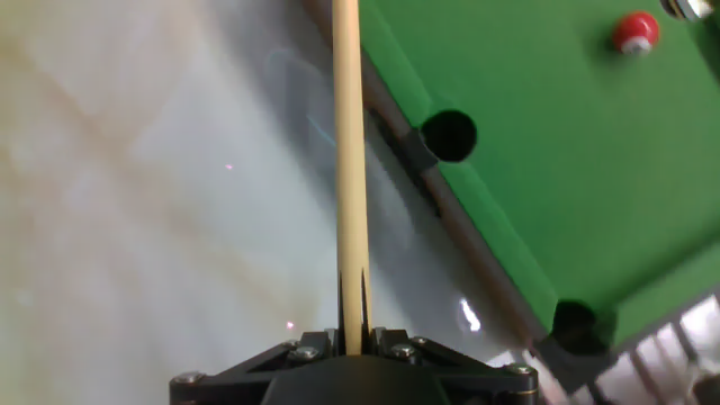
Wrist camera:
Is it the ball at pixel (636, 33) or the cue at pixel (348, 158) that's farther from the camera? ball
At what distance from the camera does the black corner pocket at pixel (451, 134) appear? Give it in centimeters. 33.3
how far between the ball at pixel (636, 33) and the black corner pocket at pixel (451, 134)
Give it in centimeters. 13.1
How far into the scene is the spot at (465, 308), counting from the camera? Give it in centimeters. 39.6
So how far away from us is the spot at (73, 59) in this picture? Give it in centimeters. 37.5
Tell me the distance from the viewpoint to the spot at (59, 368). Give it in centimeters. 38.9
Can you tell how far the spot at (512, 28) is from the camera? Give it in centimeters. 33.0
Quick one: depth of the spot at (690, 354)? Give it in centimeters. 38.9
